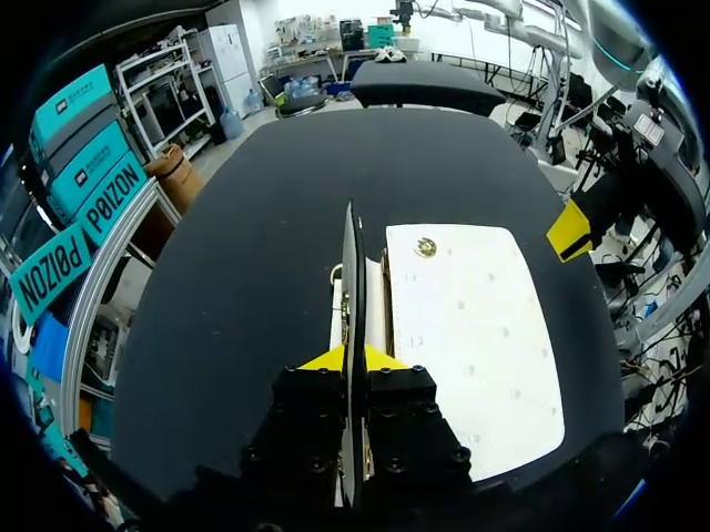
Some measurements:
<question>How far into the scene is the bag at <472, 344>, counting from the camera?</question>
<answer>Estimated at 13.2 cm.</answer>
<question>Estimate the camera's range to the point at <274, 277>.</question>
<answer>I'd estimate 25.2 cm.</answer>
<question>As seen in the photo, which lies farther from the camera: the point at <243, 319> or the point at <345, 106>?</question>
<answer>Looks like the point at <345, 106>.</answer>
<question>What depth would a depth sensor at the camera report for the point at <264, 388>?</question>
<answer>Approximately 18.2 cm.</answer>
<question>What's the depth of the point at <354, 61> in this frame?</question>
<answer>The point at <354, 61> sits about 318.6 cm away.</answer>
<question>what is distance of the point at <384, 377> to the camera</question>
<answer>Approximately 8.2 cm.</answer>
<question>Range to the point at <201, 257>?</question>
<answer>Its depth is about 28.7 cm.</answer>
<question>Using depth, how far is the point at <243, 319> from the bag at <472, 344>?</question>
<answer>Looks like 21.5 cm.</answer>
